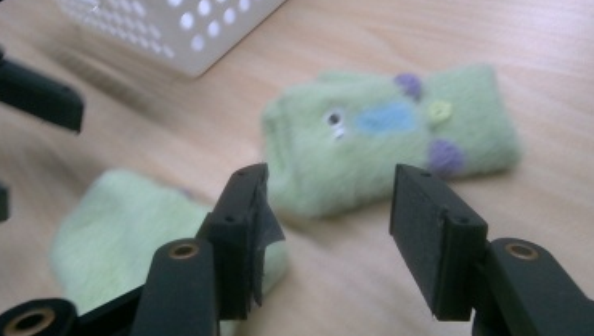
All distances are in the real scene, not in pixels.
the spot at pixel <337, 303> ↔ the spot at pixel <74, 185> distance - 6.6 in.
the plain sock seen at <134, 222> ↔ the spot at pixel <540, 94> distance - 7.9 in.
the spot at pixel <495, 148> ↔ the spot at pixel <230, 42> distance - 7.0 in.
